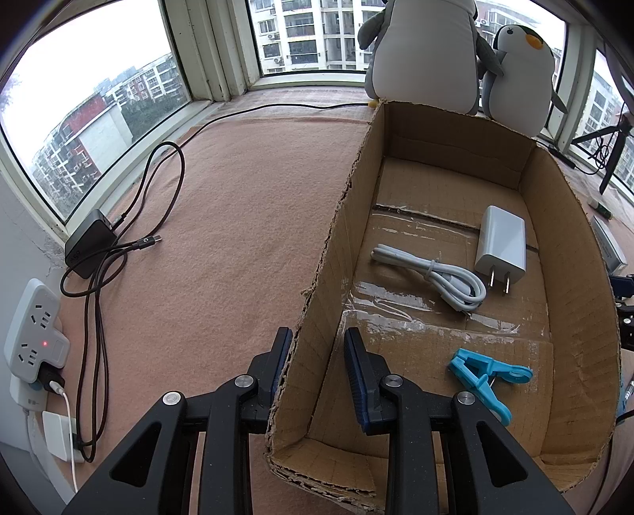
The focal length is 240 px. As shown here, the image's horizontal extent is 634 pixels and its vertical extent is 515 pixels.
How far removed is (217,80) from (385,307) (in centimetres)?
52.1

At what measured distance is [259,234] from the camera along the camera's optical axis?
7.20 inches

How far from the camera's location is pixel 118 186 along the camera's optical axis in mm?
256

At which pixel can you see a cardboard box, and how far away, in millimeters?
(401, 130), 192 millimeters

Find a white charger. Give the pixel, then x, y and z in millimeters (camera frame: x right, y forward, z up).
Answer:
(502,243), at (122, 127, 18)

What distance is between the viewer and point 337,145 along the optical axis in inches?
9.55

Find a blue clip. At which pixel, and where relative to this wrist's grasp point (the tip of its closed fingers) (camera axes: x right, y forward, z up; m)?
(486,377), offset (0.085, -0.037, -0.020)

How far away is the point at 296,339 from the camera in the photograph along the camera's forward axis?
75 millimetres

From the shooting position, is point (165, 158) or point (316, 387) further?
point (165, 158)

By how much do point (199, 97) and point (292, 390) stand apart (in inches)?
21.90

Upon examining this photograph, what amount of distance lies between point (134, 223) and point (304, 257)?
8.19 inches

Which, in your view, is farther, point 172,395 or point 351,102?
point 351,102

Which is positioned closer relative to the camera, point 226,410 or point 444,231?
point 226,410

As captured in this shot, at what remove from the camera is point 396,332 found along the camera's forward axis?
130 millimetres

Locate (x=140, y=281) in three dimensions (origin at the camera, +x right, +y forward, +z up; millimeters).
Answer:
(-155, 172, -9)

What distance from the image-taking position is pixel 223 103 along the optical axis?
392 millimetres

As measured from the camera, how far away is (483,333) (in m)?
0.122

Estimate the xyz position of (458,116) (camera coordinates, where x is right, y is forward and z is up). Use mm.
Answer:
(127, 161, 139)

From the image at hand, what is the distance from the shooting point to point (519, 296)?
130 mm

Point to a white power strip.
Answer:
(34, 328)

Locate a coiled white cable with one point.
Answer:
(431, 277)

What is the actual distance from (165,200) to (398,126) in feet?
0.832
